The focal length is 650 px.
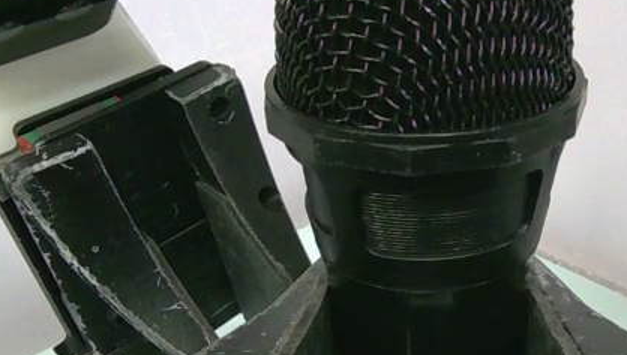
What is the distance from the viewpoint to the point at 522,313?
0.11 m

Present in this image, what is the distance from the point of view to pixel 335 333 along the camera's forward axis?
0.377ft

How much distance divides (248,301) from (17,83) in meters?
0.09

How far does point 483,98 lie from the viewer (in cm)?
8.0

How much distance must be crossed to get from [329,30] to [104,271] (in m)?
0.13

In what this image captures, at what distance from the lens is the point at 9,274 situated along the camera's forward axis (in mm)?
771

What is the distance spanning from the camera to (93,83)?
0.680ft

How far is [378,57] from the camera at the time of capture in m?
0.08

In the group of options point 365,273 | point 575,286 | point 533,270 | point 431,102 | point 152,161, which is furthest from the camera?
point 575,286

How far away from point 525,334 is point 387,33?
66 millimetres

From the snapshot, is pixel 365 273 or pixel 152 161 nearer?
pixel 365 273

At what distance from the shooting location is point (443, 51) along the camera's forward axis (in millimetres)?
79

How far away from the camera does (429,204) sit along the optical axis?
0.287 ft

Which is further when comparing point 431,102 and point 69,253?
point 69,253

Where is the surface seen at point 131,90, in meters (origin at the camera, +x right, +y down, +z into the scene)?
(-0.053, -0.026, 0.209)

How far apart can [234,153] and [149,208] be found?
3.1 cm

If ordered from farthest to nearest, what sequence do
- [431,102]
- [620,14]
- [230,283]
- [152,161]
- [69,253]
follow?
[620,14]
[230,283]
[152,161]
[69,253]
[431,102]

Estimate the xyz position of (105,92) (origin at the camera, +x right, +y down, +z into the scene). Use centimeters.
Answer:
(-5.9, -2.5, 20.5)

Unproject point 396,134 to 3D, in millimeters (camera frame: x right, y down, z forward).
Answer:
(11, -5, 82)

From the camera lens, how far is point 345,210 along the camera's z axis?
0.314 ft

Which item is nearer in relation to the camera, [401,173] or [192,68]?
[401,173]
